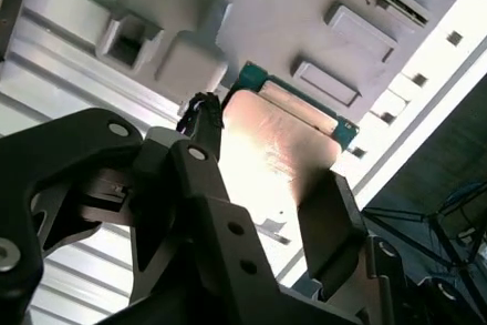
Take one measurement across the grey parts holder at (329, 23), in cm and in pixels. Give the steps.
Physical span ≈ 22.0 cm
Opposite edges: (147, 22), (437, 22)
Span in the image = 437 - 147 = 290 px
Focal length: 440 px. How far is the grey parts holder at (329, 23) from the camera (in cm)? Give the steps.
Depth = focal length * physical span / span in the image = 440 * 22.0 / 290 = 33.4 cm
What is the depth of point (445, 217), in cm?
131.7
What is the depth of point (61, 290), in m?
0.495
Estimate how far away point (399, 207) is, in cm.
140.8
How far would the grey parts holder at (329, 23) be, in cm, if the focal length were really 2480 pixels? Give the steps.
Depth = focal length * physical span / span in the image = 2480 * 22.0 / 290 = 188.1 cm
